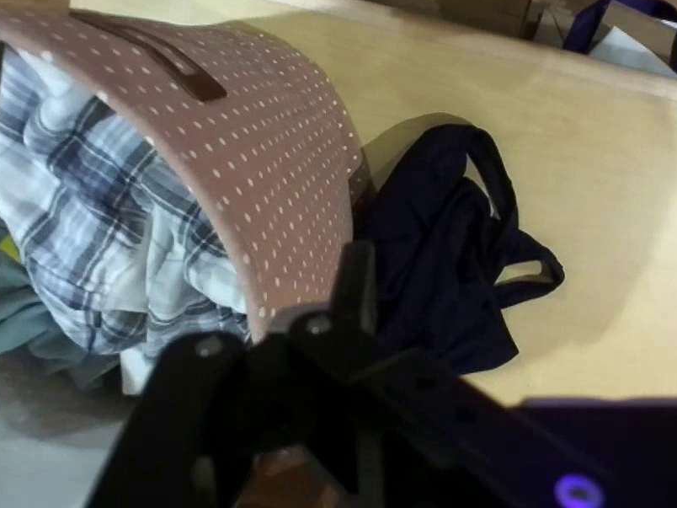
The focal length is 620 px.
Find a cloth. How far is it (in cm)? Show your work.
Pixel: (449, 245)
Edge pixels: (396, 166), (503, 362)
Span in pixels = √((503 − 396)² + (362 − 166)²) = 223 px
True span ≈ 25.3 cm
Distance = focal length × true span / span in pixels = 620 × 25.3 / 223 = 70.3 cm
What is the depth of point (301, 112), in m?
0.53
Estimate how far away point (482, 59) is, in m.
0.70
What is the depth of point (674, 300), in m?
0.76
